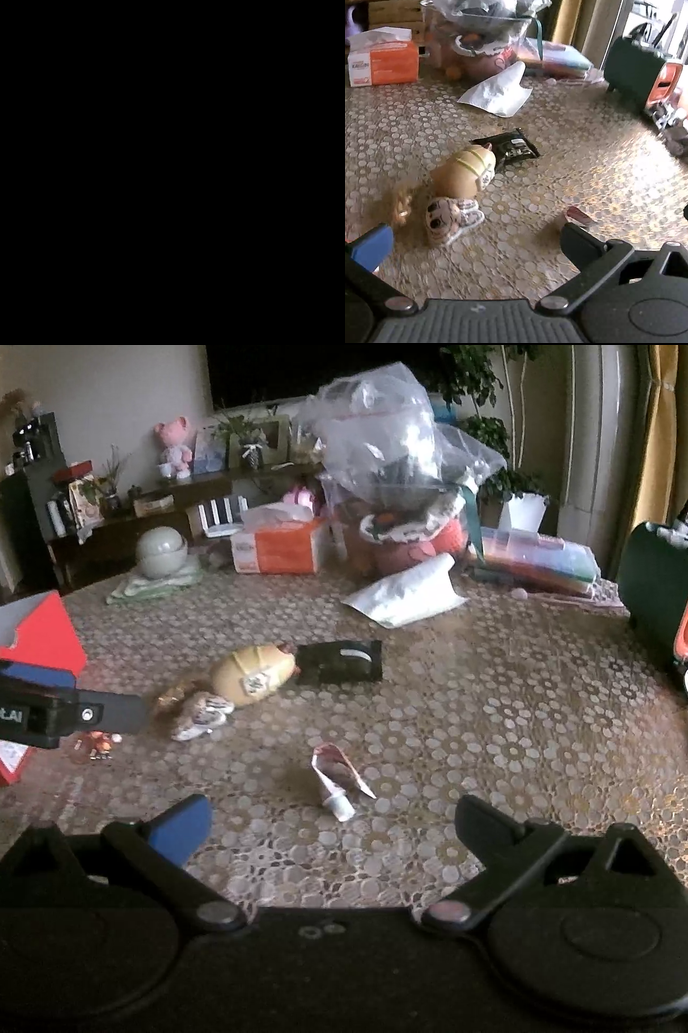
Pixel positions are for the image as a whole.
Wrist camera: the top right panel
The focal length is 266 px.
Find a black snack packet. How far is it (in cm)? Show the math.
Location: (510, 148)
Endpoints: (500, 133), (511, 164)
Span in pixels = √((511 − 500)² + (164 − 133)²) = 33 px
Actual span ≈ 4.2 cm
Distance = focal length × actual span ÷ span in pixels = 266 × 4.2 ÷ 33 = 33.9 cm
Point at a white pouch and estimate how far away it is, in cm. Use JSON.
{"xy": [497, 91], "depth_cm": 44.5}
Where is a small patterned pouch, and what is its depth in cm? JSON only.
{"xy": [451, 215], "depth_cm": 24.2}
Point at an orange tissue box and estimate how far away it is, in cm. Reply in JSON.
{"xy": [384, 60], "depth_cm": 42.4}
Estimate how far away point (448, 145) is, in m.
0.358
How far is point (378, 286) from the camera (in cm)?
6.8
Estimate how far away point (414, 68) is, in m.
0.453
